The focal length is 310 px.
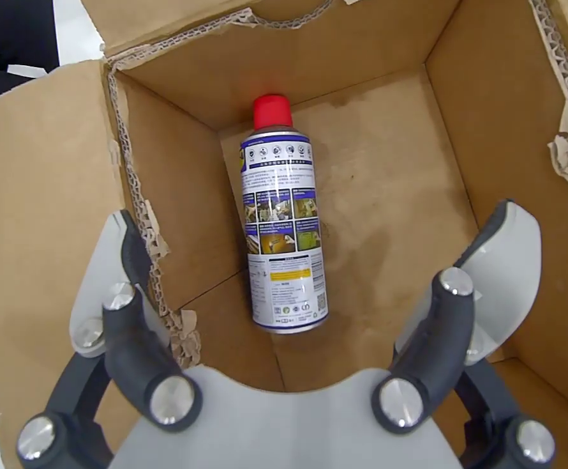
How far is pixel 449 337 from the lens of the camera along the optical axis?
6.8cm

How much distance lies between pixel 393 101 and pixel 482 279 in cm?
24.6

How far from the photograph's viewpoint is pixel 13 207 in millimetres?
171

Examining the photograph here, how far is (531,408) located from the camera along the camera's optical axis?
0.214 m

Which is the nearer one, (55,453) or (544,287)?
(55,453)

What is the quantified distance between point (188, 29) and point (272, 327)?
0.690 ft

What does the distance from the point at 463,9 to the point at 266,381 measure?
320 mm

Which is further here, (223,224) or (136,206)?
(223,224)

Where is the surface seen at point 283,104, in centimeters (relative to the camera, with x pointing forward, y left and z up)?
(25.3, 0.3, 11.1)

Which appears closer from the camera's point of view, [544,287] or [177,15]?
[177,15]

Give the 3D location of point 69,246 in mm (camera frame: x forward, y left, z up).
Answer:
(166, 115, -7)

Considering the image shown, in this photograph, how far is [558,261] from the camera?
0.172 metres

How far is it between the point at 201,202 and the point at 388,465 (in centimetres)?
20.9

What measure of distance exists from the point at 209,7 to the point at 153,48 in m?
0.039

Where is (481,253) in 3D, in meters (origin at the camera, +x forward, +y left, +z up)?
(0.078, -0.052, -0.006)

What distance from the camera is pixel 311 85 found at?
0.254 metres

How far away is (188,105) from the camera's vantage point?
9.15 inches

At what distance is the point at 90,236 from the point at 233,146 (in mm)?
175

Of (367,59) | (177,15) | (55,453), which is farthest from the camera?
(367,59)

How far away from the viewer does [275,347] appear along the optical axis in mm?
315

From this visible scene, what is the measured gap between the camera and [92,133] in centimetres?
16.1

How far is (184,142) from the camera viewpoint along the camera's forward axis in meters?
0.229

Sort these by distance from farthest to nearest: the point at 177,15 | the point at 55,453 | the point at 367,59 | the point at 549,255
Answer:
the point at 367,59 → the point at 549,255 → the point at 177,15 → the point at 55,453
